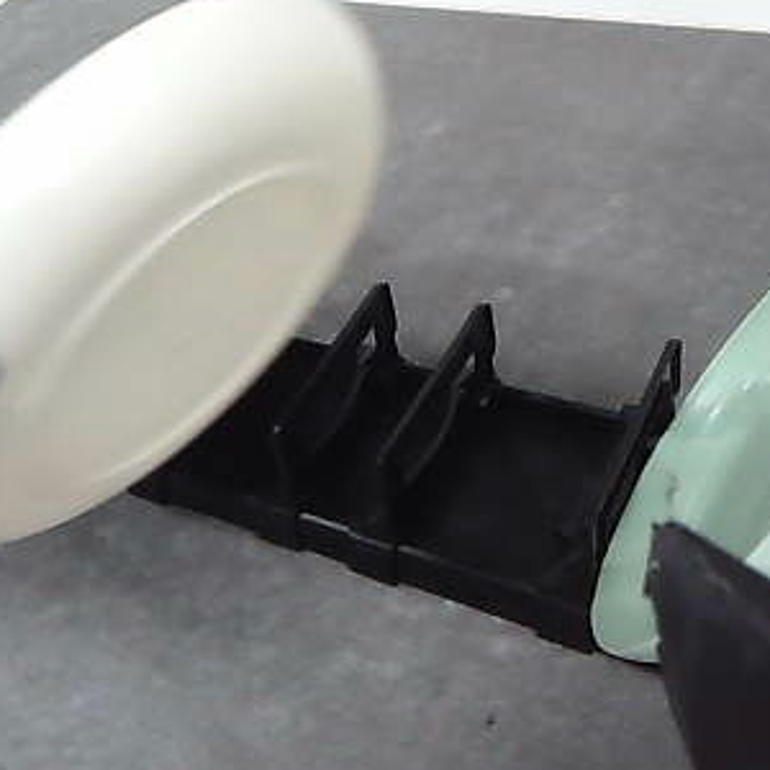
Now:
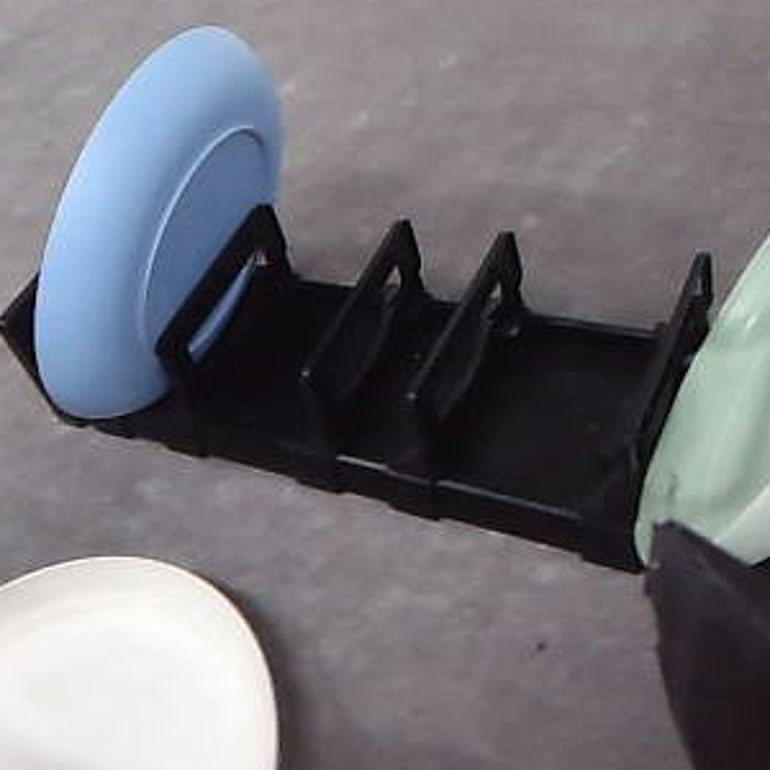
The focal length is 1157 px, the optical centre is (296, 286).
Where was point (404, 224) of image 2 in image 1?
[383, 287]
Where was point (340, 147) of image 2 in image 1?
hidden
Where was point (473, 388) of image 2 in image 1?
[439, 456]
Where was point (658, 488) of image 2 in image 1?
[615, 570]
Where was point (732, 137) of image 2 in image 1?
[707, 226]
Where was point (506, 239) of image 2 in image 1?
[483, 310]
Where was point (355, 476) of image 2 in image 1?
[315, 535]
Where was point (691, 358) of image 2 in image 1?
[655, 442]
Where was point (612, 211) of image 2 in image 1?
[586, 290]
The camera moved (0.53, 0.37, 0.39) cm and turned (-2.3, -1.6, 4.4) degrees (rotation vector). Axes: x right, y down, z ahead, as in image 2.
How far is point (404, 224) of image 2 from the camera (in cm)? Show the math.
In image 1: (383, 287)
Lens distortion: small
Without the rotation = (383, 287) rotated by (2.3, 1.6, -4.4) degrees = (414, 233)
Disparity in x = 414 - 404 = 10 px
Pixels from centre = 414 - 296 = 118 px
Depth = (focal length * move right - pixels from centre * move ahead) / disparity = (1157 * 0.53 - 118 * 0.39) / 10 = (613.21 - 46.02) / 10 = 567.19 / 10 = 56.7 cm
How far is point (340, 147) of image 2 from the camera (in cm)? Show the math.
In image 1: hidden, so can't triangulate
Depth: about 74.4 cm
